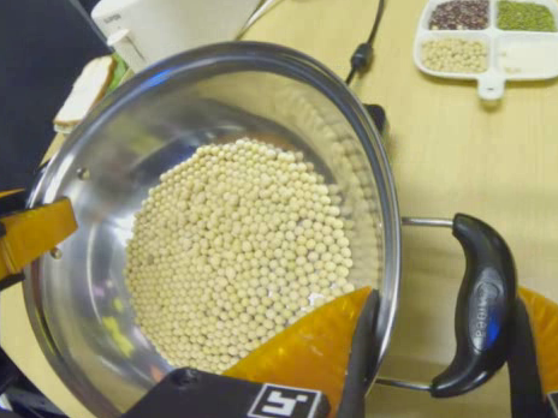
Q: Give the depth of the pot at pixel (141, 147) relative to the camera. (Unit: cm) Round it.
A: 29 cm
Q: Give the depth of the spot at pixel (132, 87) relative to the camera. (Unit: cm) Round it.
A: 26 cm
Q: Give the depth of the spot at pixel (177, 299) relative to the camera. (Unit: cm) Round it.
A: 26 cm
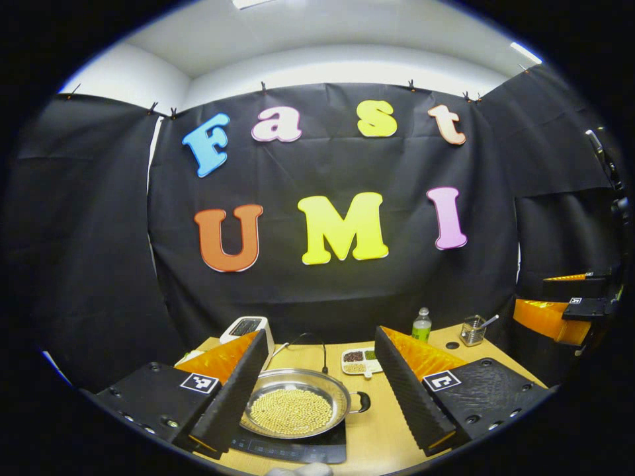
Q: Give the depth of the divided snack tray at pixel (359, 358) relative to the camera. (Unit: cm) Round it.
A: 57 cm
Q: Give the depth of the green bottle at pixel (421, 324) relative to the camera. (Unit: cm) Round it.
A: 52 cm
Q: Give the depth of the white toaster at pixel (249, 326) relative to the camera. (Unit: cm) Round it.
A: 60 cm
